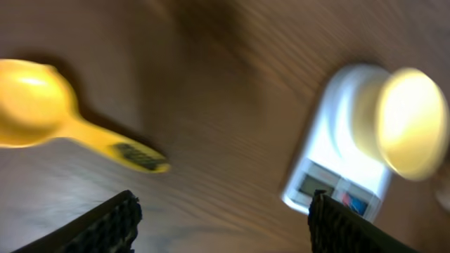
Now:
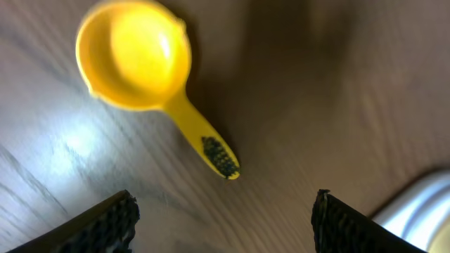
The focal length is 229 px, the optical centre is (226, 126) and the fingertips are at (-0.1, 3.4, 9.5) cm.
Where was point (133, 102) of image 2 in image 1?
[33, 140]
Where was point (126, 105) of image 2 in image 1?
[24, 144]
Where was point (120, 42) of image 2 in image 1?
[7, 99]
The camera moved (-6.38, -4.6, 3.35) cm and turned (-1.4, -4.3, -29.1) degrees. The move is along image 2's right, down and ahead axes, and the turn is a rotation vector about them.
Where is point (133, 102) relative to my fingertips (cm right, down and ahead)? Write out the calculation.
In image 1: (33, 140)
Lens distortion: small
Corrected for the turn = (33, 140) rotated by (1.4, 4.3, 29.1) degrees = (77, 48)
Shift in x = 77 - 133 = -56 px
Pixels from centre = 77 - 226 = -149 px
Depth = (focal length * move right - pixels from centre * move ahead) / shift = (229 * (-6.38) - (-149) * 3.35) / (-56) = (-1461.02 - (-499.15)) / (-56) = -961.87 / (-56) = 17.2 cm
Right of the camera: about -7.1 cm
Down from the camera: about -1.9 cm
Offset = (right, down, depth) - fingertips = (-7.1, -1.9, 17.2) - (-0.1, 3.4, 9.5) = (-7.0, -5.3, 7.7) cm
Between the fingers? no
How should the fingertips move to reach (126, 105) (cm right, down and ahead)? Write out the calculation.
In image 1: (24, 144)
Lens distortion: small
Corrected for the turn = (24, 144) rotated by (1.4, 4.3, 29.1) degrees = (68, 47)
Shift in x = 68 - 126 = -58 px
Pixels from centre = 68 - 226 = -158 px
Depth = (focal length * move right - pixels from centre * move ahead) / shift = (229 * (-6.38) - (-158) * 3.35) / (-58) = (-1461.02 - (-529.3)) / (-58) = -931.72 / (-58) = 16.1 cm
Right of the camera = (x - centre x) * depth / focal length = (126 - 226) * 16.1 / 229 = -7.0 cm
Down from the camera = (y - centre y) * depth / focal length = (105 - 126) * 16.1 / 229 = -1.5 cm
Offset = (right, down, depth) - fingertips = (-7.0, -1.5, 16.1) - (-0.1, 3.4, 9.5) = (-6.9, -4.9, 6.6) cm
Between the fingers? no
